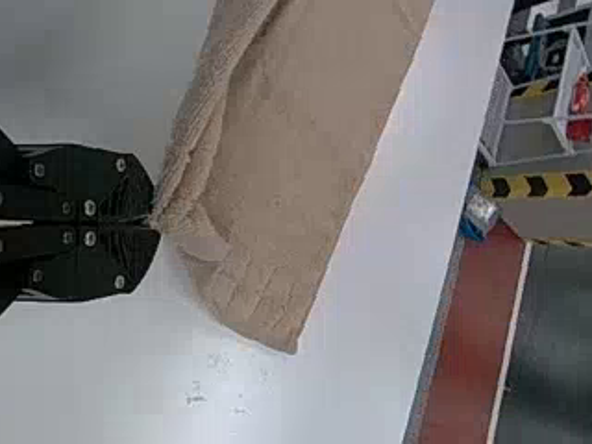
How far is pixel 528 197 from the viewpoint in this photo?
2170mm

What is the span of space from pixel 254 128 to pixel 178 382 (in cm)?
21.7

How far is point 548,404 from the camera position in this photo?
10.740 ft

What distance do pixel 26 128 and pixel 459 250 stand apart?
225.5 cm

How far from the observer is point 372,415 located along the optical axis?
466 millimetres

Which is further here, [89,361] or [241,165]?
[241,165]

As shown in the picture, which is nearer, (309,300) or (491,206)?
(309,300)

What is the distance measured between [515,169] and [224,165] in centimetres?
226.8

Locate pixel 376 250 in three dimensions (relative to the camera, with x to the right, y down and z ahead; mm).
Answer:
(93, 33, 466)

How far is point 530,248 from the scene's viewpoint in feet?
9.445

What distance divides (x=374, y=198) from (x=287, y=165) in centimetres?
13.4

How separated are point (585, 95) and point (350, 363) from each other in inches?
83.14

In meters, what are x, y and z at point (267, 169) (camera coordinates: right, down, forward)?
(-0.026, -0.047, 0.360)

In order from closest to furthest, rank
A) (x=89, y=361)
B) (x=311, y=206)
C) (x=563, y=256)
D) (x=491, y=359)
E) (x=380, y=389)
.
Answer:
1. (x=89, y=361)
2. (x=311, y=206)
3. (x=380, y=389)
4. (x=491, y=359)
5. (x=563, y=256)

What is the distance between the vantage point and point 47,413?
0.255 m

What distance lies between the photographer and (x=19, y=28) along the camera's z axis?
0.244m

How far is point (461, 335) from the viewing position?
2262 millimetres

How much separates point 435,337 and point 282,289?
1.929 m

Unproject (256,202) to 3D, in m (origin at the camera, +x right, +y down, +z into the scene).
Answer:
(-0.035, -0.017, 0.353)

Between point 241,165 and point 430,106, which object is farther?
point 430,106

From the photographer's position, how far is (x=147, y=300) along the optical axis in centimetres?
29.7

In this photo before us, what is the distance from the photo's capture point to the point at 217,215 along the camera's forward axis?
0.330 m

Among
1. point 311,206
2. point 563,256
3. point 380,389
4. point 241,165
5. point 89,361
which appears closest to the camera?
point 89,361
